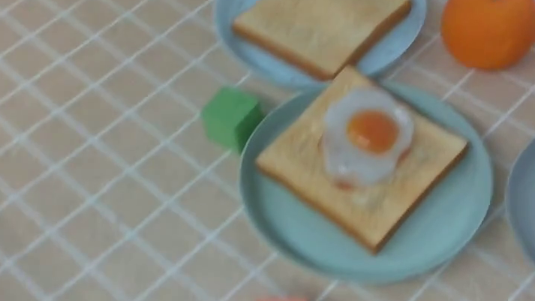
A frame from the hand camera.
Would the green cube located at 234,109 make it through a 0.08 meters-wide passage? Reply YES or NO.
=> YES
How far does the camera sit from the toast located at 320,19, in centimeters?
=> Seen from the camera, the toast located at 320,19 lies at a depth of 60 centimeters.
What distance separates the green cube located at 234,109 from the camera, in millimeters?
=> The estimated depth of the green cube located at 234,109 from the camera is 534 millimeters.
